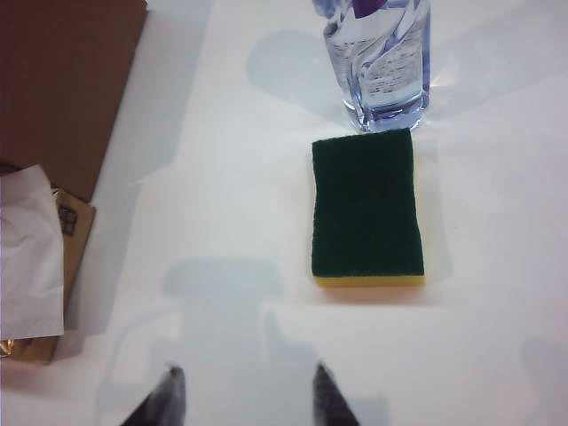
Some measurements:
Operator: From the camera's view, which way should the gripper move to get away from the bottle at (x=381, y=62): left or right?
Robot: left
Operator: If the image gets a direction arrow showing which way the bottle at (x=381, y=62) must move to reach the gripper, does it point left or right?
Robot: left
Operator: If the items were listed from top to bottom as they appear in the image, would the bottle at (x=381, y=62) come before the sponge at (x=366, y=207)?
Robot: yes
